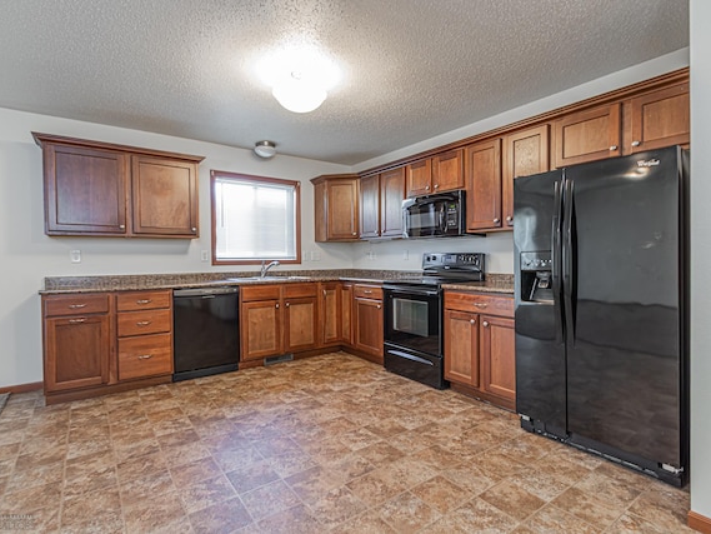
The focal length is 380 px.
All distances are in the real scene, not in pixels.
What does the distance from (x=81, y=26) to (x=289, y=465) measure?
279cm

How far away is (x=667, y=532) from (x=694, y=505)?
17 cm

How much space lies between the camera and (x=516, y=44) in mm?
2422

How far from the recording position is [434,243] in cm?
435

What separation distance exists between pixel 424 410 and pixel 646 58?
2945 mm

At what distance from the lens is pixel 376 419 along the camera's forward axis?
2.81 meters

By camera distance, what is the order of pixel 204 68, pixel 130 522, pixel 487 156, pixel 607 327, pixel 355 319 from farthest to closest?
pixel 355 319 → pixel 487 156 → pixel 204 68 → pixel 607 327 → pixel 130 522

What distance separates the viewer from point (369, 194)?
4.81 meters

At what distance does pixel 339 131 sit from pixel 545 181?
2.33 meters

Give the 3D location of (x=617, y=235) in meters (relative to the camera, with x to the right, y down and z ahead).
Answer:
(1.45, -0.17, 2.10)

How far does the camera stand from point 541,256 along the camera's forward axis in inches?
98.5

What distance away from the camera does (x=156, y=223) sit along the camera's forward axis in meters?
3.87

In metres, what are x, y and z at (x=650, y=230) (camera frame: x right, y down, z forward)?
(1.54, -0.19, 1.99)

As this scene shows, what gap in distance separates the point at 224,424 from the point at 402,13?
113 inches

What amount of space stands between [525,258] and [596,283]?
489 mm

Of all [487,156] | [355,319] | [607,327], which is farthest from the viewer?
[355,319]

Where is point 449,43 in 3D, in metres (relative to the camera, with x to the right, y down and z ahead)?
(0.59, -1.41, 2.41)

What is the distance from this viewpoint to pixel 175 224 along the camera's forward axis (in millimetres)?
3970

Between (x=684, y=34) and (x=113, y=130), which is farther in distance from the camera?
(x=113, y=130)

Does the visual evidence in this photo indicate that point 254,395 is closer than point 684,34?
No

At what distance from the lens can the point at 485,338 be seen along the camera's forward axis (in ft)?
10.0

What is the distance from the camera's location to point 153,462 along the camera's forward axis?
2.26 meters
